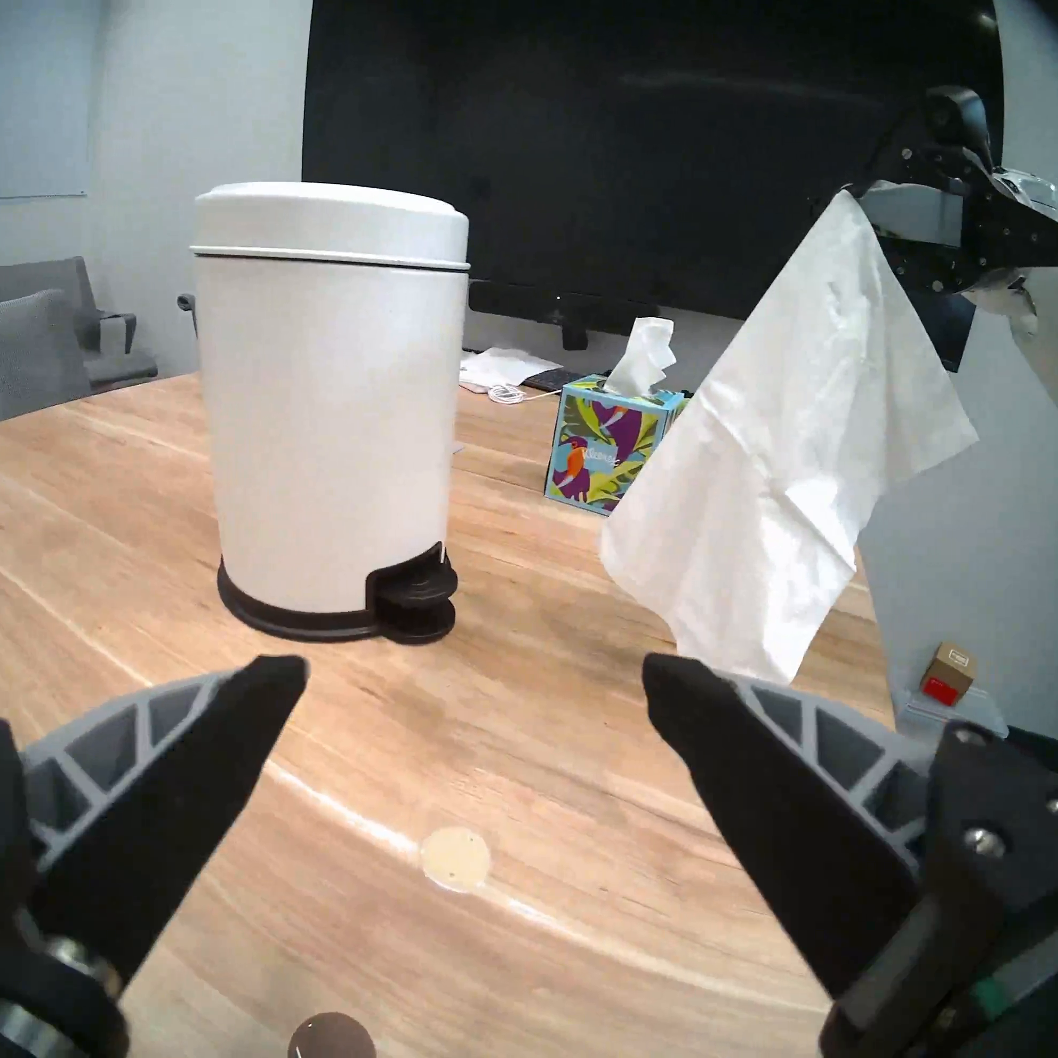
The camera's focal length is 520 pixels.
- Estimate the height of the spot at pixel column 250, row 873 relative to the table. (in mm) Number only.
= 0
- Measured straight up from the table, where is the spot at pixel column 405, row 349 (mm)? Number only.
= 189
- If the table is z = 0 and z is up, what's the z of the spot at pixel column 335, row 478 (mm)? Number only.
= 116
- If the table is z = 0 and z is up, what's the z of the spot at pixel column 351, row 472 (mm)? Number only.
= 119
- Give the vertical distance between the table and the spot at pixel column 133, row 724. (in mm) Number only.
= 171
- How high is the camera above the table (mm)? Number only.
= 237
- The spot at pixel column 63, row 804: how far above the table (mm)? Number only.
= 171
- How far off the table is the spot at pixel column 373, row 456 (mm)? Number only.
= 128
